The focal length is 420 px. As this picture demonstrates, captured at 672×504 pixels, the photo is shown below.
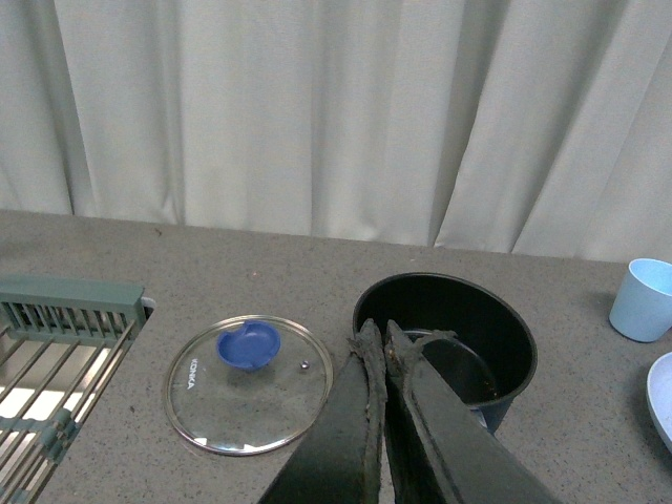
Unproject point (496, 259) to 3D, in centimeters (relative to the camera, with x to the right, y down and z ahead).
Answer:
(25.3, 0.2, 66.1)

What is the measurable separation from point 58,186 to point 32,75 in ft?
0.56

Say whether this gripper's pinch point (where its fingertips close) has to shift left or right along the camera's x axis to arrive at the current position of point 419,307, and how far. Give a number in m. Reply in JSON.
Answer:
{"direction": "right", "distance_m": 0.086}

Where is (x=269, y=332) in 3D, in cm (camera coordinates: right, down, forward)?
(-6.7, 7.4, 42.1)

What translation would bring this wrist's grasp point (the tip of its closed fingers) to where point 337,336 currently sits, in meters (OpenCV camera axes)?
(-0.008, 0.074, 0.396)

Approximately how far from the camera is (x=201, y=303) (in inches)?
21.00

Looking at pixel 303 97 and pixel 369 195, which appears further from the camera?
pixel 369 195

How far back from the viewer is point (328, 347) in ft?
1.59

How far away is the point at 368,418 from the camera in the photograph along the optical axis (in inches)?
2.70

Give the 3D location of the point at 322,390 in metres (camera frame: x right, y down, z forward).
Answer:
(-0.013, 0.135, 0.431)

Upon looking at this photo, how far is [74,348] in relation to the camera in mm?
545

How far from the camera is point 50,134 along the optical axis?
626 mm

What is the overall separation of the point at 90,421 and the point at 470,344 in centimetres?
39.8

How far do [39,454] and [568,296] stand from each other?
659 millimetres

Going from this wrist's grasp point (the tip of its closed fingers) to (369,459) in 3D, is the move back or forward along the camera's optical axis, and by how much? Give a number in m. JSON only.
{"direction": "back", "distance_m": 0.041}

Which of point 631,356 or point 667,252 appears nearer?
point 631,356

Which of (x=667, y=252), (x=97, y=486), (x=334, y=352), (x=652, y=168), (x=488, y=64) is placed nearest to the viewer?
(x=97, y=486)

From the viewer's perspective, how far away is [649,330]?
50.8cm

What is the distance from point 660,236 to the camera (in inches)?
25.35

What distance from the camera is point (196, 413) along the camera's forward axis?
0.40 m

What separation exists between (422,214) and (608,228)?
0.959 feet

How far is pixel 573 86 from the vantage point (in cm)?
53.7

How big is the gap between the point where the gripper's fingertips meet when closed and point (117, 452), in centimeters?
36.8

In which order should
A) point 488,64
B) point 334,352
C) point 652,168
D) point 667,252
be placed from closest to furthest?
point 334,352, point 488,64, point 652,168, point 667,252

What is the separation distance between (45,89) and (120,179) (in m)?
0.15

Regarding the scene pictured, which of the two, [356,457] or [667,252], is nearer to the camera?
[356,457]

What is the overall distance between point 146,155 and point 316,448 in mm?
651
